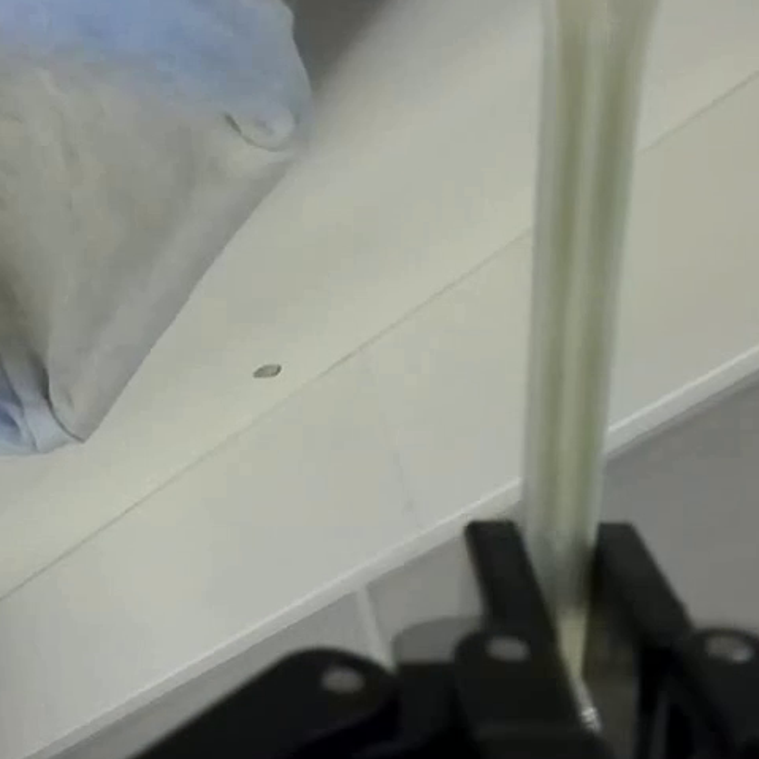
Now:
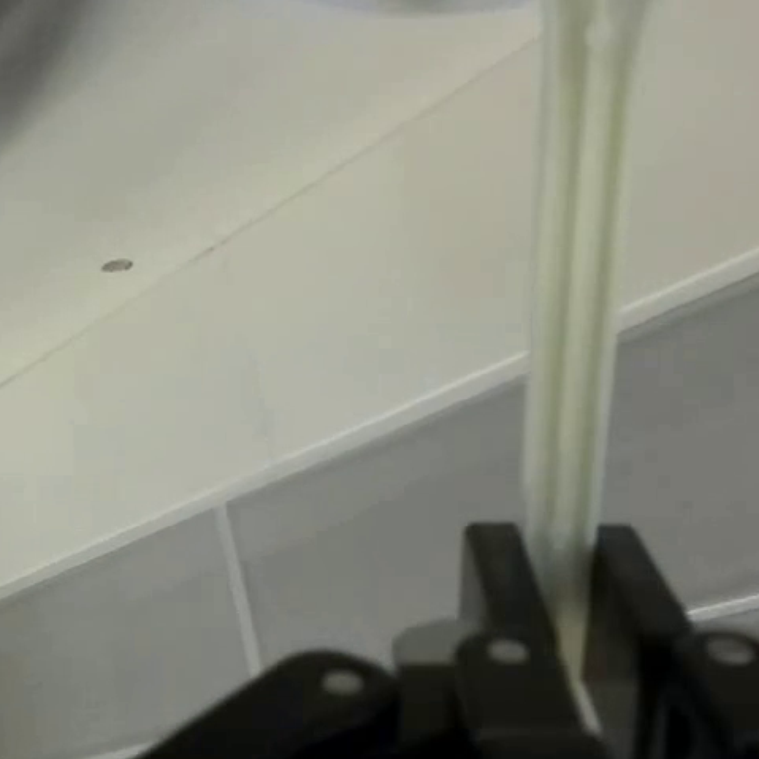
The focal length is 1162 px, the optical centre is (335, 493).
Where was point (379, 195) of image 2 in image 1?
[511, 289]
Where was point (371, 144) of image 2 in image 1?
[502, 248]
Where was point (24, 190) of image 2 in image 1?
[214, 286]
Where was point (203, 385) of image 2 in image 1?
[343, 478]
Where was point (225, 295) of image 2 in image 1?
[364, 394]
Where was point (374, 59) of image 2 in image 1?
[521, 161]
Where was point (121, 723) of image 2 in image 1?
out of view
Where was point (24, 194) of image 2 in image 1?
[213, 290]
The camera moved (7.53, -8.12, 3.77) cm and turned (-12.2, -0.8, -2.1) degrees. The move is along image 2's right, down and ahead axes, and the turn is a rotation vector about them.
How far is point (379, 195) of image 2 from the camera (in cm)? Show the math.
Match in image 1: (511, 289)
Lens distortion: small
Without the rotation = (511, 289) rotated by (12.2, 0.8, 2.1) degrees = (552, 27)
Shift in x = 552 - 379 = 173 px
Pixels from centre = 552 - 335 = 217 px
Depth = (focal length · move right - pixels from centre · move ahead) / shift = (1162 · 7.53 - 217 · 3.77) / 173 = (8749.86 - 818.09) / 173 = 7931.77 / 173 = 45.8 cm
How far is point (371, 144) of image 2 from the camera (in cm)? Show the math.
Match in image 1: (502, 248)
Lens distortion: small
Without the rotation = (502, 248) rotated by (12.2, 0.8, 2.1) degrees = (545, -20)
Shift in x = 545 - 371 = 174 px
Pixels from centre = 545 - 335 = 210 px
Depth = (focal length · move right - pixels from centre · move ahead) / shift = (1162 · 7.53 - 210 · 3.77) / 174 = (8749.86 - 791.7) / 174 = 7958.16 / 174 = 45.7 cm
